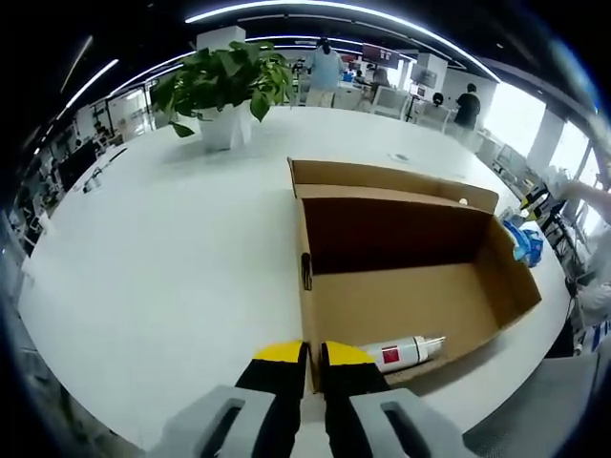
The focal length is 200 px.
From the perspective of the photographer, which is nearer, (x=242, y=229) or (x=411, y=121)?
(x=242, y=229)

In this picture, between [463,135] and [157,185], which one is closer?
[157,185]

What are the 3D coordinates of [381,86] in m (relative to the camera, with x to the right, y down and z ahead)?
(0.798, -1.939, 1.729)

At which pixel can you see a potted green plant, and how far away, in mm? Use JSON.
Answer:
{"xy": [225, 88], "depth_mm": 282}

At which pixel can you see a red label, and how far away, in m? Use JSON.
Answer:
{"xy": [389, 355], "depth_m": 0.147}

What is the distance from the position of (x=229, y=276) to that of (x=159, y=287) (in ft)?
0.333

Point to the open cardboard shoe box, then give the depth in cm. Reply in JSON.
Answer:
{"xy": [336, 307], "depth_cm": 19.9}

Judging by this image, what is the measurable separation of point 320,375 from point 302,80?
10.039 feet

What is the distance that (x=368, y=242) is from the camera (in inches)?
8.29

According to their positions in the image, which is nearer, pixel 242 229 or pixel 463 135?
pixel 242 229

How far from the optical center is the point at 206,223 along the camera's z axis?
0.270 m

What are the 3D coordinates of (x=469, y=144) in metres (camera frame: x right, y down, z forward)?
(2.933, -1.969, 2.589)

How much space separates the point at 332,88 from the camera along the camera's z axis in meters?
2.009

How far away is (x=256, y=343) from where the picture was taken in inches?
6.91

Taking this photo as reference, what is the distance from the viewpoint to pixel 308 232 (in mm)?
193

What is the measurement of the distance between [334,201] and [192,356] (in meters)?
0.208

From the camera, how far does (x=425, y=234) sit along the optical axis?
8.46 inches

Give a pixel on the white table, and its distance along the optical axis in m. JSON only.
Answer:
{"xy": [162, 248], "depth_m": 0.235}

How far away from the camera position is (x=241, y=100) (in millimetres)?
339

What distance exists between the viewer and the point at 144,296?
18.5cm

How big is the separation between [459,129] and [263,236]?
3.927 meters
